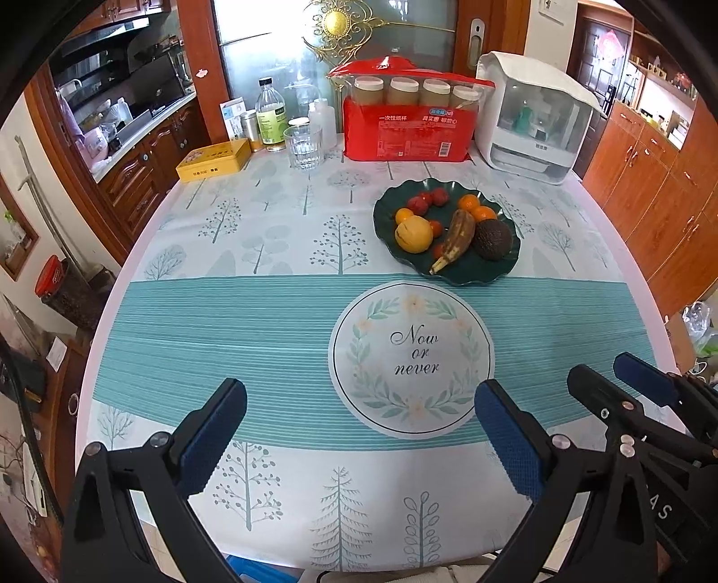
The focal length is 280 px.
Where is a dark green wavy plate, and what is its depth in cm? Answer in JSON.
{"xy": [470, 268], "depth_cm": 37.9}
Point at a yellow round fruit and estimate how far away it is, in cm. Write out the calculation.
Location: (415, 233)
Opposite edges: (404, 219), (425, 250)
Size in the image = sqrt((425 - 404)^2 + (250 - 219)^2) = 37 px
Actual size ≈ 5.1 cm
Distance from the camera = focal length * actual size / size in the image = 280 * 5.1 / 37 = 38.6 cm
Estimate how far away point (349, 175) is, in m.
0.519
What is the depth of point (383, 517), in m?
0.219
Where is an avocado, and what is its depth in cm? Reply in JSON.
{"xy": [492, 241], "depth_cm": 35.0}
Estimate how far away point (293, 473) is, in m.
0.246
